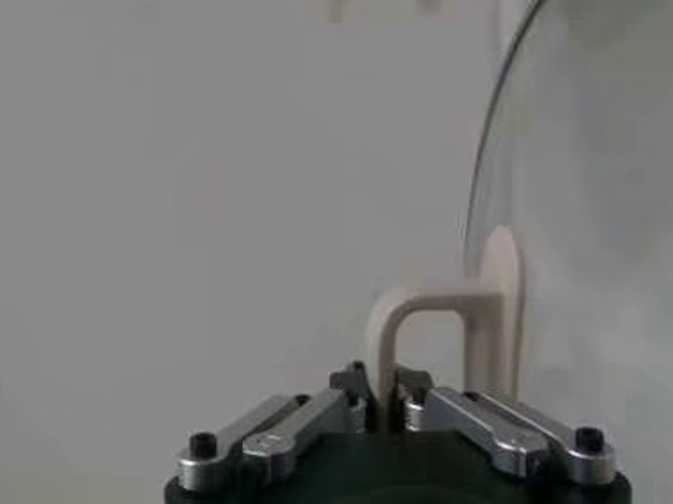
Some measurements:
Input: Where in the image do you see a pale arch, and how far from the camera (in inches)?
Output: 443,329, 25.4 inches
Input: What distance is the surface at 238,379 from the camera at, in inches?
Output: 25.1 inches.
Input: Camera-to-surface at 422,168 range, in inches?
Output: 24.8 inches.
